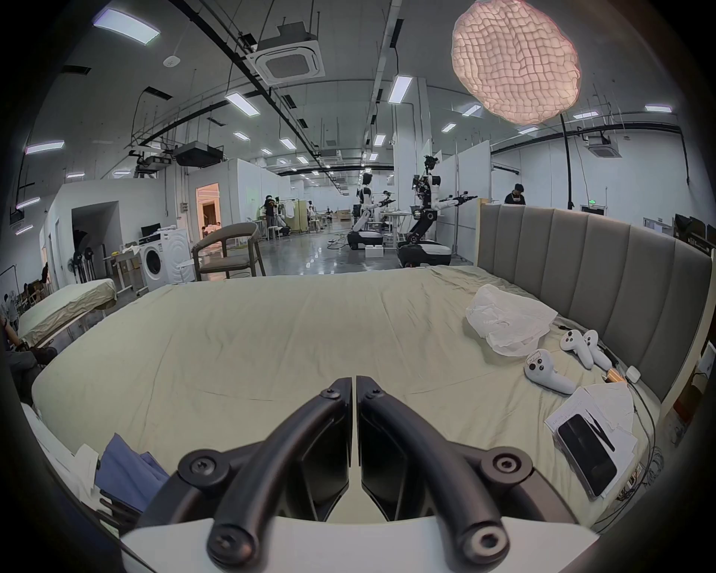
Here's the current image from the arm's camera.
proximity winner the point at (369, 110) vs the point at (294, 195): The point at (369, 110)
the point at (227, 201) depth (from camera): 6.04 meters
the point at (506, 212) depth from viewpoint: 0.77 meters
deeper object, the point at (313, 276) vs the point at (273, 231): The point at (273, 231)
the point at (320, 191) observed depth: 7.18 meters
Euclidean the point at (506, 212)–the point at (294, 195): 7.73 meters
